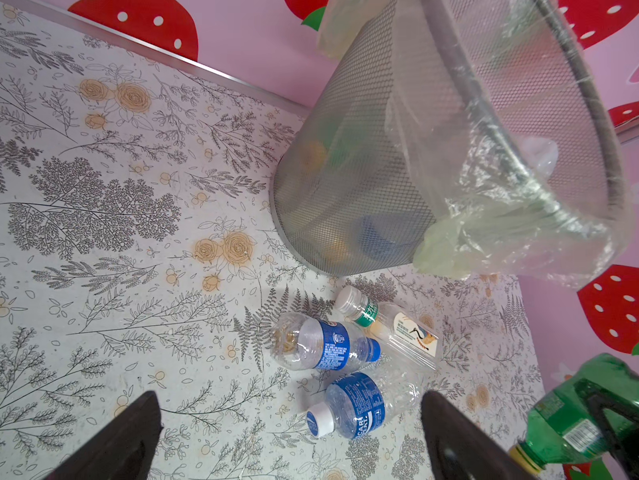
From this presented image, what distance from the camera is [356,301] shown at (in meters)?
0.385

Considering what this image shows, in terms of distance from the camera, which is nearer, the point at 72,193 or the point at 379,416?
the point at 72,193

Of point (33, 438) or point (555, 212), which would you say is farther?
point (33, 438)

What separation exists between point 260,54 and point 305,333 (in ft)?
1.269

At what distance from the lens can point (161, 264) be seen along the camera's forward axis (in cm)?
29.4

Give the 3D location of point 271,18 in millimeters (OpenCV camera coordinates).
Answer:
(-68, -279, 371)

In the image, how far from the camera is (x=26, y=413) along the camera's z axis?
204 millimetres

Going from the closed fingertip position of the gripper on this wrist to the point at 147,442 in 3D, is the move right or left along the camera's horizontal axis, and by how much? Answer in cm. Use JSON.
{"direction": "left", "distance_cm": 4.3}

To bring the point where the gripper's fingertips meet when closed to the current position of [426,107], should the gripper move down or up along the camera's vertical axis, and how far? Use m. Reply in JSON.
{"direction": "up", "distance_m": 0.126}

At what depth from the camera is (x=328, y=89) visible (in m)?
0.279

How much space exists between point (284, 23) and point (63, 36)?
0.891ft

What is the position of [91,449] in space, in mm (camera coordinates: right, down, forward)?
(-58, 49, 60)

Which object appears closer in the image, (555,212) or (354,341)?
(555,212)

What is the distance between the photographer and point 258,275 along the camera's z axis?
354 mm

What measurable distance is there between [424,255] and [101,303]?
321 millimetres

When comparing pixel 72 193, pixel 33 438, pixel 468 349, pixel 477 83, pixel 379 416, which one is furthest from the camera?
pixel 468 349

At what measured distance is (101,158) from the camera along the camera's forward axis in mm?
288

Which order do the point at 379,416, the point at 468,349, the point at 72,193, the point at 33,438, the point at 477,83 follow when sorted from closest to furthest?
the point at 477,83, the point at 33,438, the point at 72,193, the point at 379,416, the point at 468,349

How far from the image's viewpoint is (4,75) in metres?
0.260

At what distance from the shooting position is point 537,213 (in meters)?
0.170

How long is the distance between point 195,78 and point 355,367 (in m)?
0.438

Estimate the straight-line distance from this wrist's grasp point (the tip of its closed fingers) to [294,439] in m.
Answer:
0.295

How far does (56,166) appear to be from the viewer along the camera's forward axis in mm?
263

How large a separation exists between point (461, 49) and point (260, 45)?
13.58 inches

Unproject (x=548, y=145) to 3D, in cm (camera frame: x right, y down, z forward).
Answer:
(21.5, -8.3, 28.3)

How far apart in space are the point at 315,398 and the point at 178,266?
240mm

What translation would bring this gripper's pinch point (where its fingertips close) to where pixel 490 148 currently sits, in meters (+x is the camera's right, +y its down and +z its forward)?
(0.100, -0.100, 0.064)
